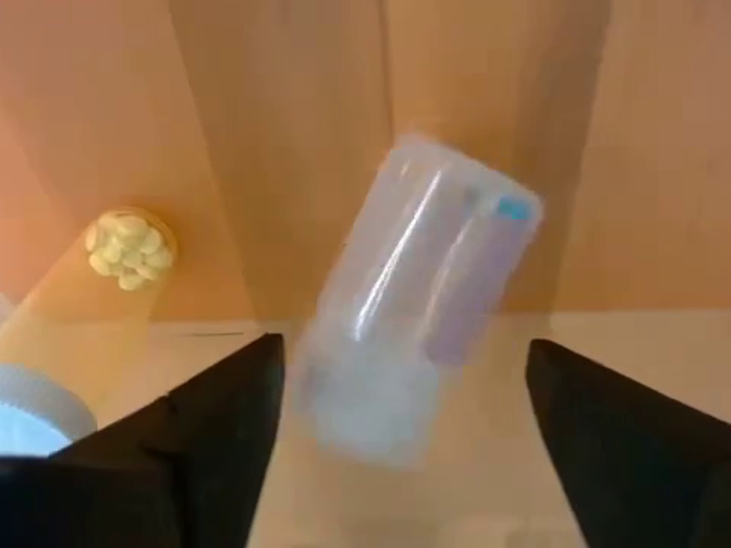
Right or left: which way to slide the gripper toward the yellowish bottle @ (47,366)?
A) left
B) right
A)
